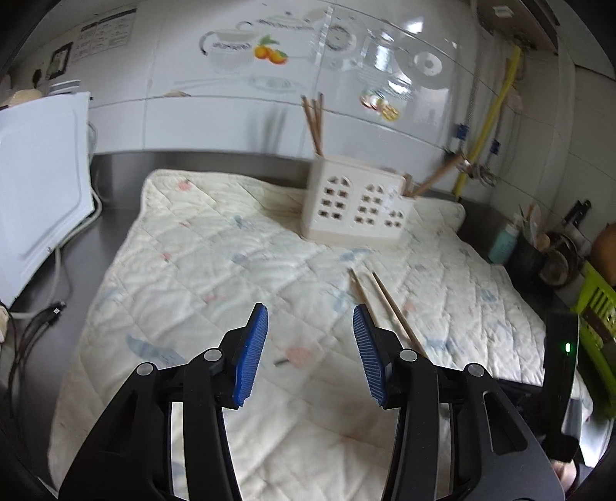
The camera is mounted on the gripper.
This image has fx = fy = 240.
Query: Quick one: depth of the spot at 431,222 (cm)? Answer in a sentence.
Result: I'd estimate 56.7 cm.
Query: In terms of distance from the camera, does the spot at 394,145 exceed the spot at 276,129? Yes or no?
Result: yes
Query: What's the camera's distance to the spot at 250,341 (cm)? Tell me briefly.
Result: Roughly 8.3 cm.
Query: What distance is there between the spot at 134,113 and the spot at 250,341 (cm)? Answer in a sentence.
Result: It comes to 50.1 cm.
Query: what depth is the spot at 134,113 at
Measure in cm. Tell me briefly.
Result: Approximately 31.4 cm.
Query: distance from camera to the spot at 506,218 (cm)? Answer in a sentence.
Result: That's 56.1 cm.
